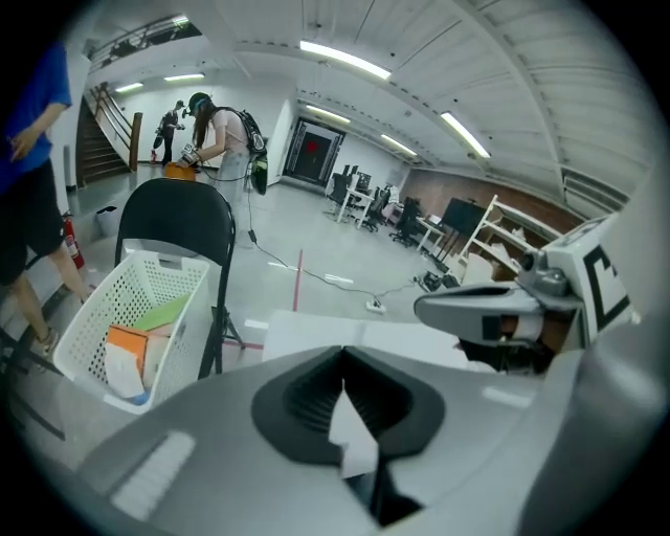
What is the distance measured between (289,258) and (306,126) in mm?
5606

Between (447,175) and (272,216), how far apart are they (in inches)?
199.25

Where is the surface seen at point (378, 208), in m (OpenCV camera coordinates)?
(0.868, -1.331, 3.397)

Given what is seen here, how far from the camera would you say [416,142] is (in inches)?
147.29

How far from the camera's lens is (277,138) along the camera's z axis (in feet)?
10.322

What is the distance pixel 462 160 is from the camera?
3168 millimetres

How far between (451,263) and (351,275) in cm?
302.1

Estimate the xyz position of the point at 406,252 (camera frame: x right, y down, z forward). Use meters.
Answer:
(1.497, -0.332, 3.385)

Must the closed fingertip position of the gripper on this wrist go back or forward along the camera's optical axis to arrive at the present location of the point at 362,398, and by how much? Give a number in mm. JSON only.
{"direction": "back", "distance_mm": 29}

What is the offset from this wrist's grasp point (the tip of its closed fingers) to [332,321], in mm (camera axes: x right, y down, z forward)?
(-37, 152, 467)

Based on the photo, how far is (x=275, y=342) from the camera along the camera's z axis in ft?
1.395

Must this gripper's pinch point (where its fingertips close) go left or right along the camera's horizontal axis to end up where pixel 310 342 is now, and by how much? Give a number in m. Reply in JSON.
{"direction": "left", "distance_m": 0.102}

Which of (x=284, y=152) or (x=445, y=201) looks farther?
(x=284, y=152)

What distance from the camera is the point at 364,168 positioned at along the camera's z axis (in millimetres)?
4959

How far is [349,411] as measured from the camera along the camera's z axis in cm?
33.0

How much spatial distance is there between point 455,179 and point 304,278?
5.055 metres

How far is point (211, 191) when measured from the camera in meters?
0.325

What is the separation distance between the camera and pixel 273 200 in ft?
10.251

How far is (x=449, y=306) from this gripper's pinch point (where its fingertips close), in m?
0.085

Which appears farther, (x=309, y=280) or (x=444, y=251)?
(x=444, y=251)

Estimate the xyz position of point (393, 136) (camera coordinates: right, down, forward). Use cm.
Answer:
(153.2, -379.6, 366.3)

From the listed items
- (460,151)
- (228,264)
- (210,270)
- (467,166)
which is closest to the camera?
(228,264)

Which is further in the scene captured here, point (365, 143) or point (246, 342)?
point (365, 143)

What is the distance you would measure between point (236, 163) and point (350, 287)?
61.61 inches

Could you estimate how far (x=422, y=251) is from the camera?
395.3 cm

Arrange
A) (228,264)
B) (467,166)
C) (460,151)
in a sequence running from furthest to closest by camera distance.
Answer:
(467,166) > (460,151) > (228,264)

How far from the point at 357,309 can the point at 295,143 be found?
601.6 cm
